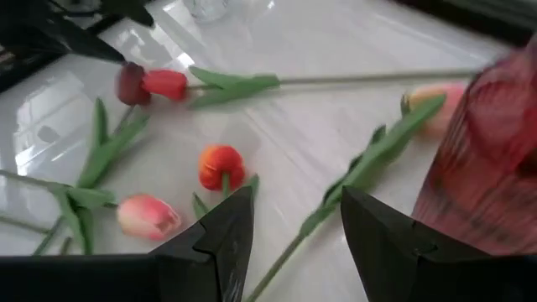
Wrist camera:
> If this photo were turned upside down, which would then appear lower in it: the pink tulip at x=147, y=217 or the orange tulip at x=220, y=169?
the orange tulip
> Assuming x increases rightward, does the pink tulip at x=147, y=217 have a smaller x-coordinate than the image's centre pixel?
yes
